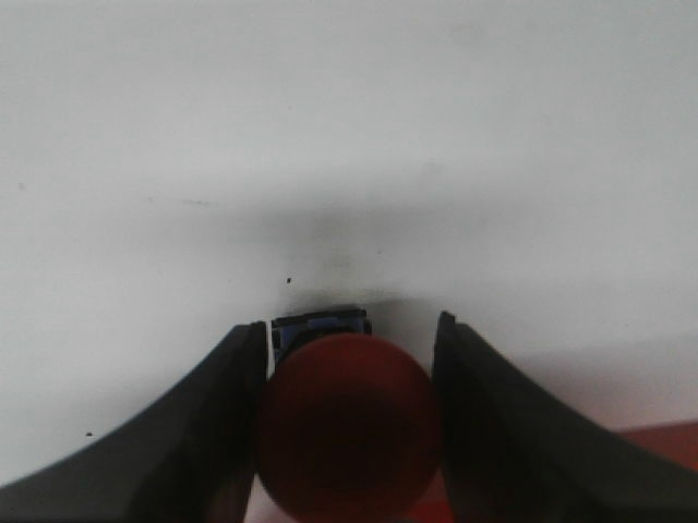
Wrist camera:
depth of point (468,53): 19.9 cm
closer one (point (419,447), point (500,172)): point (419,447)
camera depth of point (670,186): 20.4 cm
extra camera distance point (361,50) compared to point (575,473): 13.1 cm
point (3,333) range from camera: 17.3 cm
